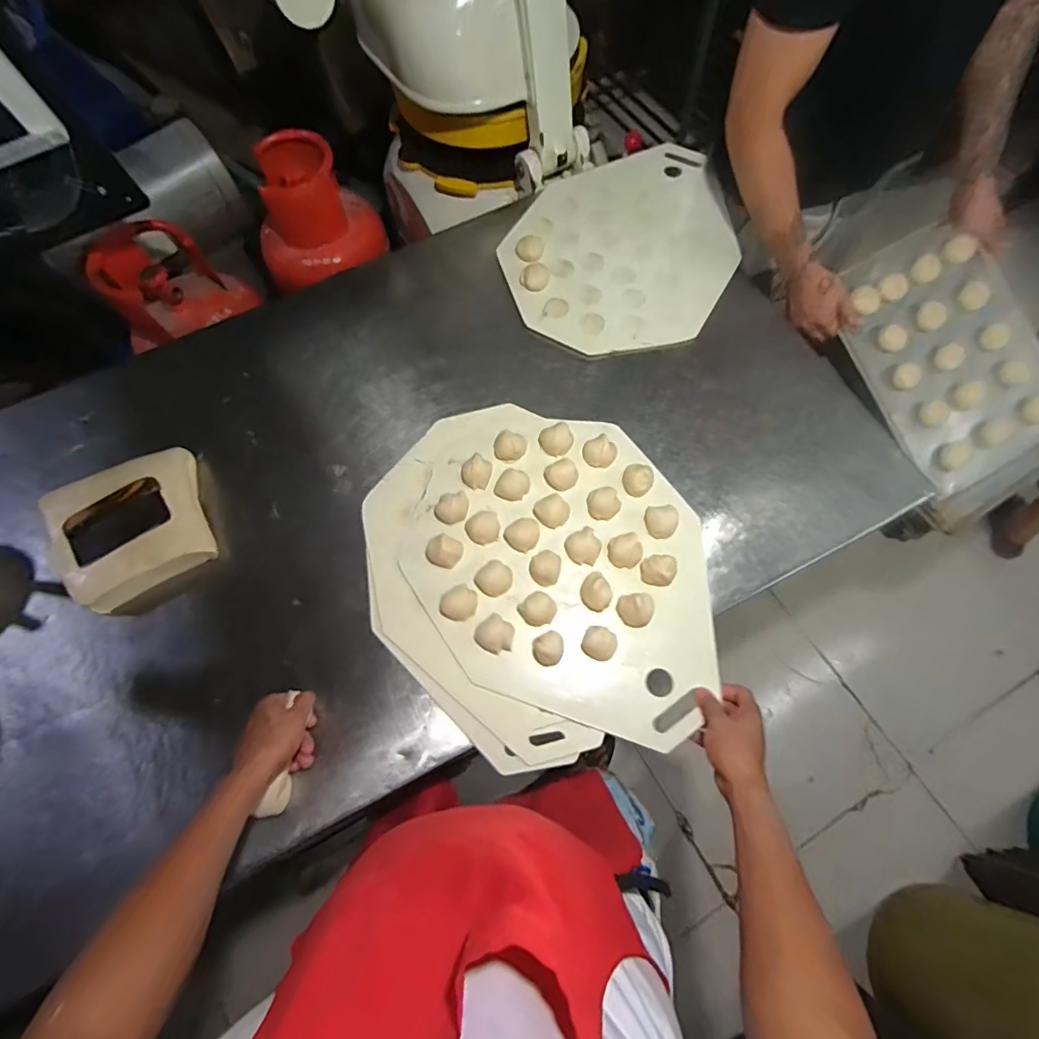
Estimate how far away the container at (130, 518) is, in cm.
76.9
